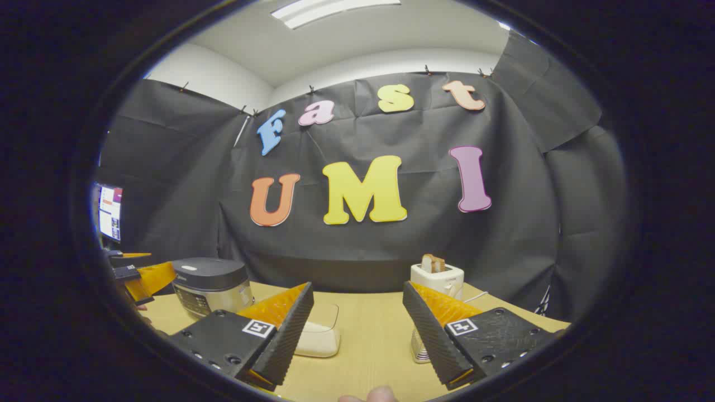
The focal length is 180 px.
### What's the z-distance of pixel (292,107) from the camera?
About 103.1 centimeters

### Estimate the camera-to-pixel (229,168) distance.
About 109.4 centimeters

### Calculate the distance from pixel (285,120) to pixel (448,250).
About 129.0 centimeters

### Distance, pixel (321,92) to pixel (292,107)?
About 23.4 centimeters

